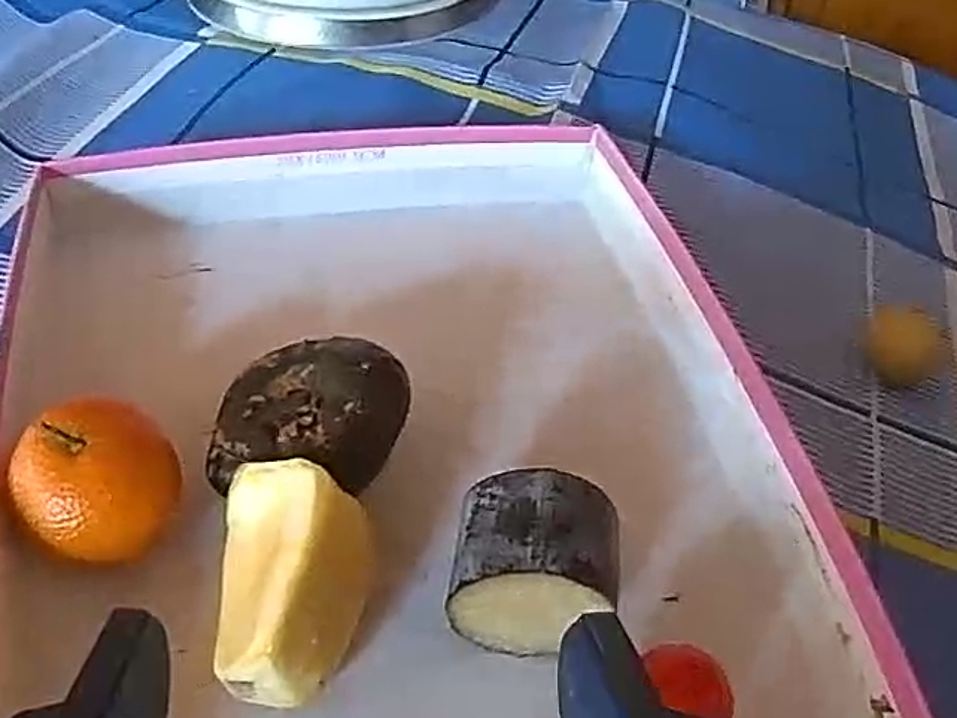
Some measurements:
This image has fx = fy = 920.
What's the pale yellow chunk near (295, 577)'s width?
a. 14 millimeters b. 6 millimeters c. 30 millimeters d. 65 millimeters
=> c. 30 millimeters
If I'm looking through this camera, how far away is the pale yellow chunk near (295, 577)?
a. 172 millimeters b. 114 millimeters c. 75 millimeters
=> a. 172 millimeters
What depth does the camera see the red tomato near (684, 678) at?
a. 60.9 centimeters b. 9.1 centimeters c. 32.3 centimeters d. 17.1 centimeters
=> d. 17.1 centimeters
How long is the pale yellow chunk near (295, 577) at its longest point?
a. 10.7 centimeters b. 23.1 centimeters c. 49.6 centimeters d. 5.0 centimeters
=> d. 5.0 centimeters
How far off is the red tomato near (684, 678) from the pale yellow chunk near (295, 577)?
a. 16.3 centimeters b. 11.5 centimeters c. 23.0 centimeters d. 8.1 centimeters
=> d. 8.1 centimeters
